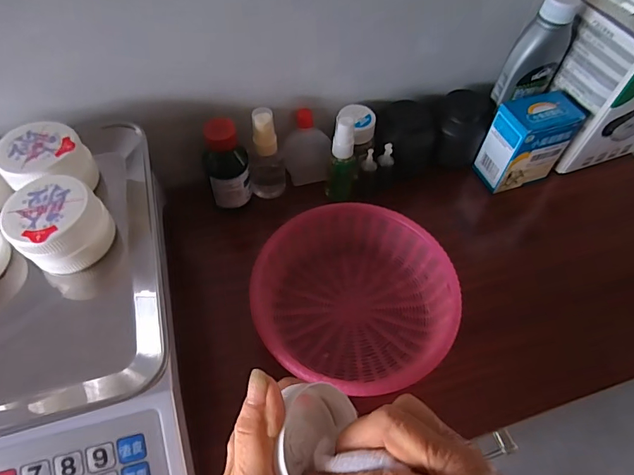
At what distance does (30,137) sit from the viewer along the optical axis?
12.74 inches

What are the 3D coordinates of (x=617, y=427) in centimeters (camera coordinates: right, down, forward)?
(87.1, 55.2, 126.6)

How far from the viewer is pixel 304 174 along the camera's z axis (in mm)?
473

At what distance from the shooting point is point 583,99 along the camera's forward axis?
1.442ft

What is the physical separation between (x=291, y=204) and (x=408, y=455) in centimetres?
31.5

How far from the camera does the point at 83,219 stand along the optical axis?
293 millimetres

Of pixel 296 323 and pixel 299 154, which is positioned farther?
pixel 299 154

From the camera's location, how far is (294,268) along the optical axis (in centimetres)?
42.1

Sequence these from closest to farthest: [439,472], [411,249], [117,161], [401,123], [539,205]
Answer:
[439,472]
[117,161]
[411,249]
[401,123]
[539,205]

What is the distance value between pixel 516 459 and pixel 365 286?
1.173m

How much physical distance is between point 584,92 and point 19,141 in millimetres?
504

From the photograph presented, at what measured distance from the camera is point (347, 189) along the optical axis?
0.464 meters

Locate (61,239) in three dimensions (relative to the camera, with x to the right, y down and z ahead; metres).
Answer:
(-0.164, 0.001, 0.281)

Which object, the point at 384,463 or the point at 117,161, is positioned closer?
the point at 384,463

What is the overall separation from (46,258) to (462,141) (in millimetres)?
404

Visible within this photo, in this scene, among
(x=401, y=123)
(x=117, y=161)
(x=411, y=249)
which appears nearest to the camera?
(x=117, y=161)

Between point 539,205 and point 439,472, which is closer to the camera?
point 439,472

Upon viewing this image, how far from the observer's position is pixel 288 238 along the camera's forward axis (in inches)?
15.78

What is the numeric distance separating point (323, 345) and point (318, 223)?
0.368 ft

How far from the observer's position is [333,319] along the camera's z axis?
1.288 ft

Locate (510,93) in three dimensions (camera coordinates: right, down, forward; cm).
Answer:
(20.1, -14.9, 45.3)

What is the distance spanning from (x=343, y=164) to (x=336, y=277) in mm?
111

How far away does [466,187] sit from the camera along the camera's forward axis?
1.720ft
